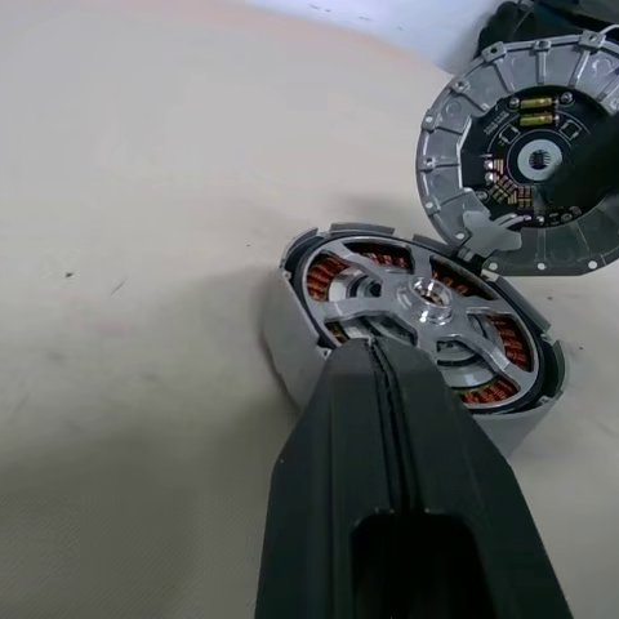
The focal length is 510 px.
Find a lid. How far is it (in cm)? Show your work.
Position in the image: (510, 119)
Endpoints: (531, 41), (558, 273)
Apparent size = √((558 - 531)² + (273 - 41)²) = 234 px
Real size ≈ 7.3 cm
Distance = focal length · real size / apparent size = 510 · 7.3 / 234 = 15.9 cm
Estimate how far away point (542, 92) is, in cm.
15.7
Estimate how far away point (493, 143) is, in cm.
16.7
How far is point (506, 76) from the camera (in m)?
0.16
